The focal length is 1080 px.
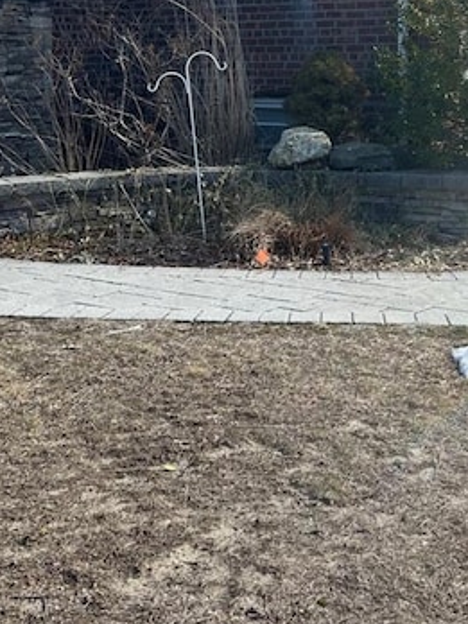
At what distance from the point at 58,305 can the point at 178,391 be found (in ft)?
6.01

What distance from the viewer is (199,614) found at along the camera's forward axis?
123 inches

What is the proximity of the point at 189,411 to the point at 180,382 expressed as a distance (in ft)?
1.28

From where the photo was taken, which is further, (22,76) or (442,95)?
(22,76)

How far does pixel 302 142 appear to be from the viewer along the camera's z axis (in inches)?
349

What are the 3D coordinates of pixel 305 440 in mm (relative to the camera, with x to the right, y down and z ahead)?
(285, 492, 4342)

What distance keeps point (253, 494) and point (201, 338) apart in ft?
6.67

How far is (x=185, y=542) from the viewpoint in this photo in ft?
11.6

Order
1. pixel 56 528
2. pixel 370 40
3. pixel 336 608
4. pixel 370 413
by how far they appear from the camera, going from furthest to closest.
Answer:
pixel 370 40
pixel 370 413
pixel 56 528
pixel 336 608

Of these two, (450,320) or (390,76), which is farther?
(390,76)

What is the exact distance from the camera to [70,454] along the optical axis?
14.1 ft

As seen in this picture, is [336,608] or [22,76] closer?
[336,608]

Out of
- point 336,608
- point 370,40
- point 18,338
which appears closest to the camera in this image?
point 336,608

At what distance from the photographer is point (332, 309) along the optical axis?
6346 millimetres

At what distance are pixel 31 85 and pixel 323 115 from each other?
2962mm

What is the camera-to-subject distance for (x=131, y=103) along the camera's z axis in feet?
38.1

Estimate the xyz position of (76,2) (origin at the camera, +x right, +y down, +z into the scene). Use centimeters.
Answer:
(-172, -334, 1158)

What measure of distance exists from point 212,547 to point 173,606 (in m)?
0.36

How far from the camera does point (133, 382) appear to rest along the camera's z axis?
5.10 meters

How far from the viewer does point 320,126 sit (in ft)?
31.3

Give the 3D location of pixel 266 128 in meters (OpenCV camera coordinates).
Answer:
(0.32, -1.84, 10.75)

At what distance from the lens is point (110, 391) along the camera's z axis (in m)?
4.99

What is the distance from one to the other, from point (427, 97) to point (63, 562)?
5.80 metres
